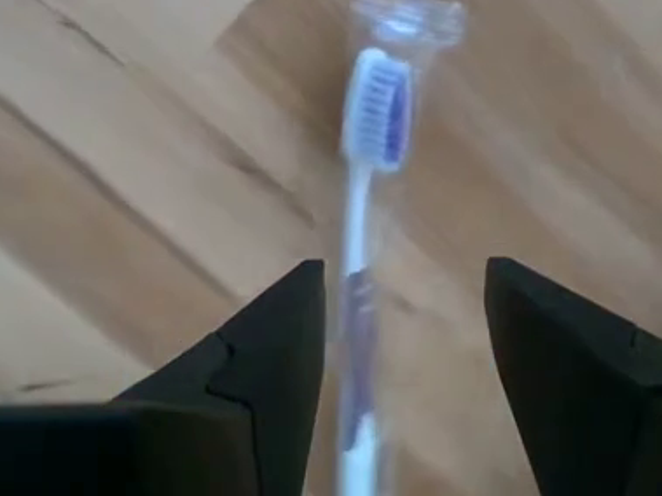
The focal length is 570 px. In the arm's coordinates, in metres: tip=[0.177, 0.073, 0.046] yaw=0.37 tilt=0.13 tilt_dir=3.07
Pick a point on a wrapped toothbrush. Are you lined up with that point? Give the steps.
Wrapped toothbrush: at (364, 199)
Where the gripper would land: (420, 175)
Gap right in the image ≈ -0.017 m
Gap up in the image ≈ -0.008 m
Image right, in the arm's axes = (cos(yaw), sin(yaw)) = (cos(0.37), sin(0.37)) = (0.932, 0.362)
Image up, in the arm's axes = (-sin(yaw), cos(yaw)) = (-0.362, 0.932)
Move = gap right × image right + gap up × image up = -0.017 × (0.932, 0.362) + (-0.008) × (-0.362, 0.932) = (-0.013, -0.014) m
Target = tip + move = (0.177, 0.073) + (-0.013, -0.014) = (0.164, 0.059) m
Length of the move = √((-0.013)² + (-0.014)²) = 0.019 m
Lined up (within 0.02 m)? 0.019 < 0.02, so yes
